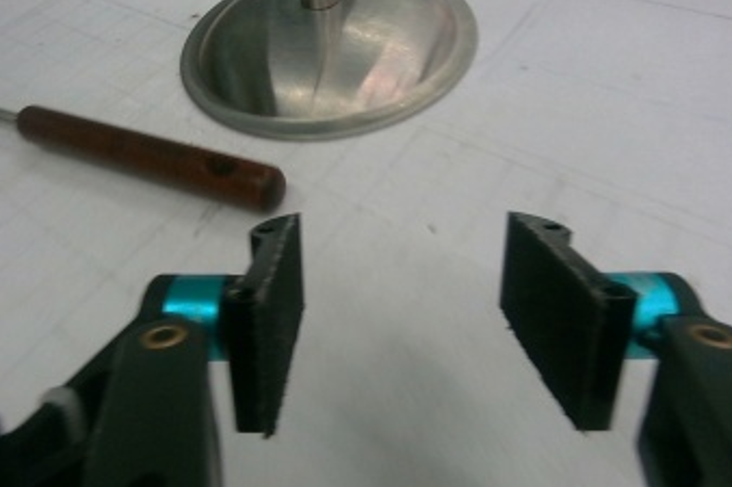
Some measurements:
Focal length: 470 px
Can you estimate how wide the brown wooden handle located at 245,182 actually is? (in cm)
1.5cm
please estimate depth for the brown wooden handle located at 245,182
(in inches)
6.6in
